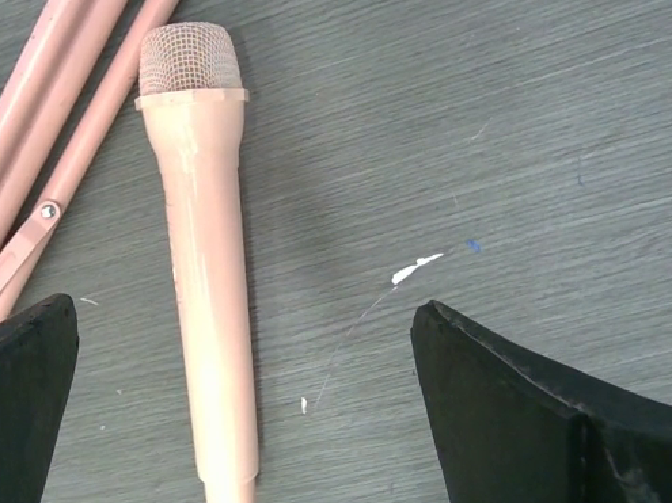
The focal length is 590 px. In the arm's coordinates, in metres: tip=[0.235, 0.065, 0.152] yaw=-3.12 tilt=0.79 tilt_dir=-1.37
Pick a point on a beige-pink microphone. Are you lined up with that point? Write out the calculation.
Beige-pink microphone: at (208, 247)
Where the gripper would land if lowered straight down: (298, 249)
Error right in the picture ≈ -0.036 m
Error up in the picture ≈ 0.004 m
Picture right, in the arm's axes = (cos(yaw), sin(yaw)) = (cos(-3.12), sin(-3.12)) = (-1.000, -0.022)
Picture up, in the arm's axes = (-sin(yaw), cos(yaw)) = (0.022, -1.000)
Move = error right × picture right + error up × picture up = -0.036 × (-1.000, -0.022) + 0.004 × (0.022, -1.000) = (0.036, -0.003) m
Target = tip + move = (0.235, 0.065) + (0.036, -0.003) = (0.271, 0.062) m
Length of the move = √(0.036² + (-0.003)²) = 0.036 m
Lined up (within 0.02 m)? 0.036 ≥ 0.02, so no
